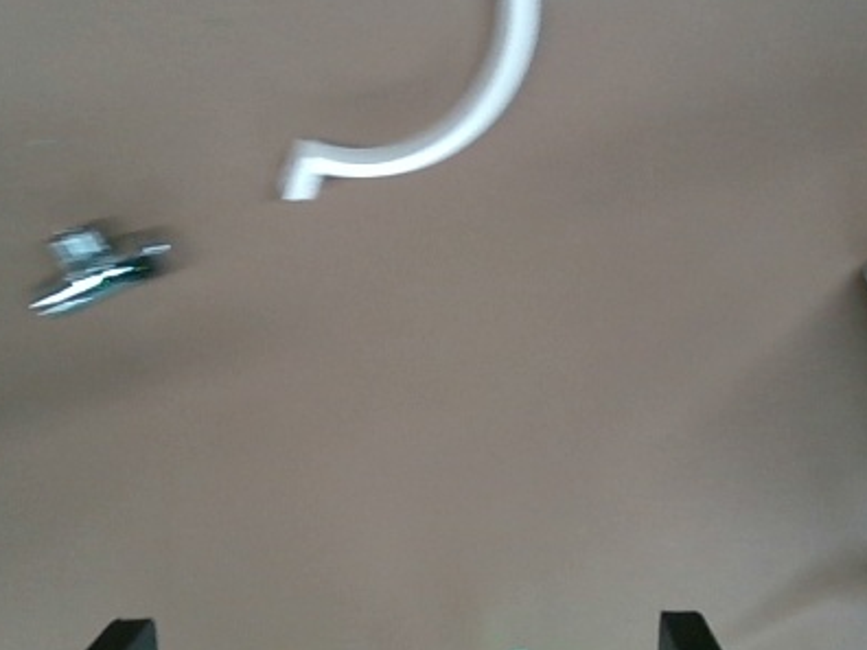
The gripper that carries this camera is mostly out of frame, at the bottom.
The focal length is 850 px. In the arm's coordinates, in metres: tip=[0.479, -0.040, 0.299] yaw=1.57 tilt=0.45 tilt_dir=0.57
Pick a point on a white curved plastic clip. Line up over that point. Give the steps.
White curved plastic clip: at (316, 160)
Where the gripper would land: (290, 182)
Error right in the image ≈ 0.014 m
Error up in the image ≈ 0.010 m
Image right, in the arm's axes = (cos(yaw), sin(yaw)) = (cos(1.57), sin(1.57)) = (0.001, 1.000)
Image up, in the arm's axes = (-sin(yaw), cos(yaw)) = (-1.000, 0.001)
Move = error right * image right + error up * image up = 0.014 * (0.001, 1.000) + 0.010 * (-1.000, 0.001) = (-0.010, 0.014) m
Target = tip + move = (0.479, -0.040) + (-0.010, 0.014) = (0.469, -0.026) m
Distance to move = sqrt((-0.010)^2 + 0.014^2) = 0.017 m
Lined up before moving (within 0.02 m)? 0.017 < 0.02, so yes
